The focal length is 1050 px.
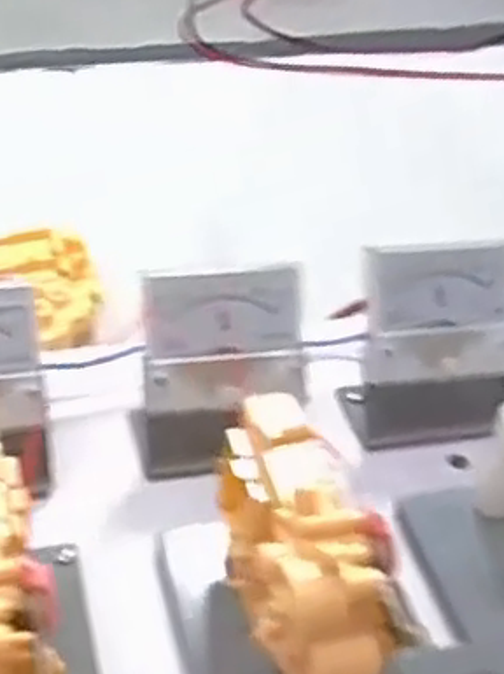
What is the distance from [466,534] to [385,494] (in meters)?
0.035

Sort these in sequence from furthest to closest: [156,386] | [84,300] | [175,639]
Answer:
1. [84,300]
2. [156,386]
3. [175,639]

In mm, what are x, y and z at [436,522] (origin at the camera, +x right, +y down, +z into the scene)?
(70, 71, 408)

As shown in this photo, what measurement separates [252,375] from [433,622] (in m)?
0.112

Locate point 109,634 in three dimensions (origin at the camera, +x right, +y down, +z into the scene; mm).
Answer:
(-49, 102, 361)

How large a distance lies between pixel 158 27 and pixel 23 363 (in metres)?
0.636

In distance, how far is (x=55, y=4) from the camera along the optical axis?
0.961m

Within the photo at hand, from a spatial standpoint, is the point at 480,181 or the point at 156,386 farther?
the point at 480,181

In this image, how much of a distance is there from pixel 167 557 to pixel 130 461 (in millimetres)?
49

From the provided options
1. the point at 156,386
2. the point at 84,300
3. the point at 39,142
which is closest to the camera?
the point at 156,386

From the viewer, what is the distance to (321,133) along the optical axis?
0.807 metres

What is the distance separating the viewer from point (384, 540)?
1.011ft

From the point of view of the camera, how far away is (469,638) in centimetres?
37.2

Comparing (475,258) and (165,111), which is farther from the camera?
(165,111)

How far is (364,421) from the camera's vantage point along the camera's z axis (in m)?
0.447

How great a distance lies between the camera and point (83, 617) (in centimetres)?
36.0

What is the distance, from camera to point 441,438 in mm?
451

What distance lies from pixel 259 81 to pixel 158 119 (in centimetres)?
8.7

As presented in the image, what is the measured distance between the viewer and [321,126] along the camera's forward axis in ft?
2.649

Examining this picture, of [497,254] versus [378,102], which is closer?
[497,254]

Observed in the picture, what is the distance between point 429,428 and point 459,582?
82mm

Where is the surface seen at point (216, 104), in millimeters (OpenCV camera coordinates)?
(-28, -182, 814)

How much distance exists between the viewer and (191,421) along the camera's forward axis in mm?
418
